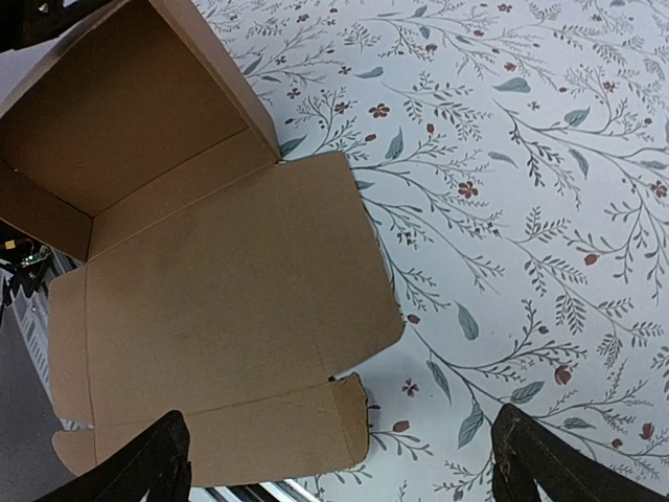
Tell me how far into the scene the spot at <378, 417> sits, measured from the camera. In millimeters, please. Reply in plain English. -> The distance between the lens and the spot at <378, 417> is 211mm.
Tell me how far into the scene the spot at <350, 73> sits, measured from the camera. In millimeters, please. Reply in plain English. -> The distance between the lens and the spot at <350, 73> is 313mm.
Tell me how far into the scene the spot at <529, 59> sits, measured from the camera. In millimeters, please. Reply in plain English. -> The distance between the lens and the spot at <529, 59> is 263mm.
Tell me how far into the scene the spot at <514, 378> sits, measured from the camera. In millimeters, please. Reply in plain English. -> The distance between the lens and the spot at <514, 378> is 194mm.
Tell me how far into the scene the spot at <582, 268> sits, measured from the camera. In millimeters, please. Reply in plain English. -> The distance between the lens and the spot at <582, 268> is 200mm.
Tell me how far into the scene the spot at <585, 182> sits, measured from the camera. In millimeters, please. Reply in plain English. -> The distance between the lens and the spot at <585, 182> is 217mm.
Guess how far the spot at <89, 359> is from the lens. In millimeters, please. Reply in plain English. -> The z-distance from the camera to the spot at <89, 359> is 291mm.
